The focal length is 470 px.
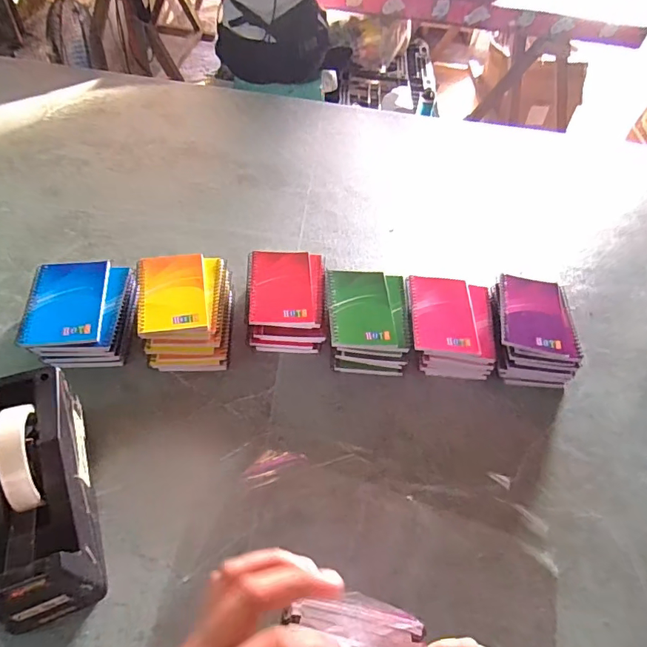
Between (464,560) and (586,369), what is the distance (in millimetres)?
330

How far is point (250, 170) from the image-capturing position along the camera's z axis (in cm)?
90.7

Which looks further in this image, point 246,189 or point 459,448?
point 246,189

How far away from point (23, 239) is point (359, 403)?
569 millimetres

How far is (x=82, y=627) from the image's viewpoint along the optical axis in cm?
40.4

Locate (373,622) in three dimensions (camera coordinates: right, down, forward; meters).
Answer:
(0.033, 0.198, 0.309)

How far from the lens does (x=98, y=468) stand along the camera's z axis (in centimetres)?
49.0

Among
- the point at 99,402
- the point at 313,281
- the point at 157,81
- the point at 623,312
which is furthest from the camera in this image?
the point at 157,81

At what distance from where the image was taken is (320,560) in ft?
1.530

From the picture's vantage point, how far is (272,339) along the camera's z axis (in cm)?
59.7

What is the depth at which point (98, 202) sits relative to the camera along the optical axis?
0.789m

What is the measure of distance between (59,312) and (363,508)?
1.398 ft

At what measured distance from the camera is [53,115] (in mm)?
976

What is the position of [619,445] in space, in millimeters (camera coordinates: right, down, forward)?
(361, 148, 571)

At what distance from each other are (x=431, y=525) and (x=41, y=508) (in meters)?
0.365

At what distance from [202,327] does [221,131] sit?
0.593m

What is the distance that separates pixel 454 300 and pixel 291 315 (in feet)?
0.737

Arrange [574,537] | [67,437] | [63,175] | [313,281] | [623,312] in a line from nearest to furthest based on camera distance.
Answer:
1. [67,437]
2. [574,537]
3. [313,281]
4. [623,312]
5. [63,175]

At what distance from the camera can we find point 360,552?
1.559 ft

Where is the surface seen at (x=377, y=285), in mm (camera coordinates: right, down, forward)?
(74, -53, 646)

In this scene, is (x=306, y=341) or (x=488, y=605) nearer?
(x=488, y=605)

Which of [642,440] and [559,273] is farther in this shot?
[559,273]

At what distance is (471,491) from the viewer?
501mm
